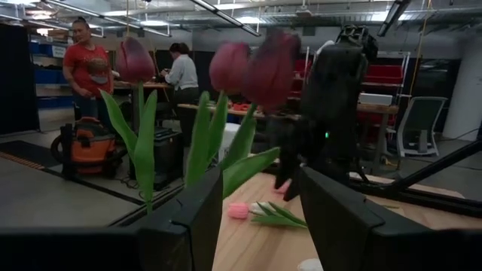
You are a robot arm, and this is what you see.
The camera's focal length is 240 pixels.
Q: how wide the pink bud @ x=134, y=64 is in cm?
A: It's about 3.3 cm across.
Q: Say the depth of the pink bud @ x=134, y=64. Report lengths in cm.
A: 23.0 cm from the camera.
